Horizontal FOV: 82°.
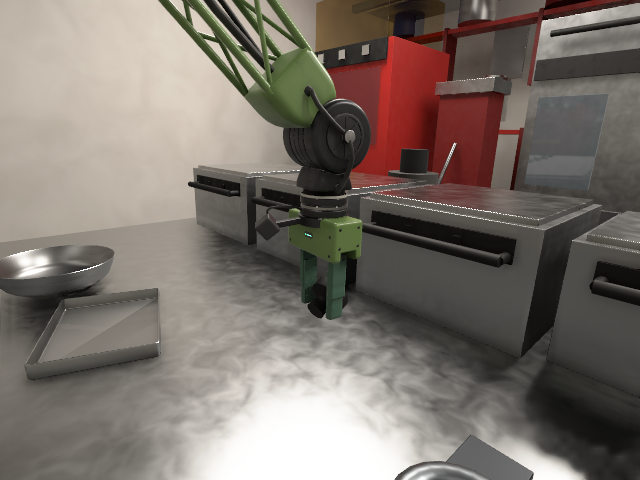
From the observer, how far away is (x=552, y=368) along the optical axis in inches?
31.42

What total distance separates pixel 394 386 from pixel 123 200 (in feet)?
9.473

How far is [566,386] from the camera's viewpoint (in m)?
0.740

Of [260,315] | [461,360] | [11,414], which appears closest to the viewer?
[11,414]

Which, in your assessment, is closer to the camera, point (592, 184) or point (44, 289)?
point (44, 289)

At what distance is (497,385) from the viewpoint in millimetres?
738

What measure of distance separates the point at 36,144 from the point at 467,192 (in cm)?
280.5

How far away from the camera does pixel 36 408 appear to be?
25.38 inches

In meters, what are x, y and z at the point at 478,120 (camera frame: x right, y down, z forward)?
(1.020, -0.769, 2.371)

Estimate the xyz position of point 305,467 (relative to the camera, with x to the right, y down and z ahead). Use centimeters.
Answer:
(-2.1, 33.6, 54.3)

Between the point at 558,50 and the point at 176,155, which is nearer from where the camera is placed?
the point at 558,50

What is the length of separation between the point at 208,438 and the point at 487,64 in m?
4.210

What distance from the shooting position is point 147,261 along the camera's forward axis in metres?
1.396

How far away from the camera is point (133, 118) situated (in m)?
2.882

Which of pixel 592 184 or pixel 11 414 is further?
pixel 592 184

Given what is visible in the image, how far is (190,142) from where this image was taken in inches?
126.93

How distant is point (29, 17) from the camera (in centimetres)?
235.7

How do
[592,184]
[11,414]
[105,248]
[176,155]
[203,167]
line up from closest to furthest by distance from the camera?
[11,414] < [105,248] < [203,167] < [592,184] < [176,155]

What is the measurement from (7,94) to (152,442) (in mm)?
2791

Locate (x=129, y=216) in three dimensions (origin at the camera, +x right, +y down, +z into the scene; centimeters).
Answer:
(-156.0, -19.2, 301.7)

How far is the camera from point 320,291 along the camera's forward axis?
1.741 ft

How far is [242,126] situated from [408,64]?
1.700 metres

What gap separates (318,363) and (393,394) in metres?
0.172
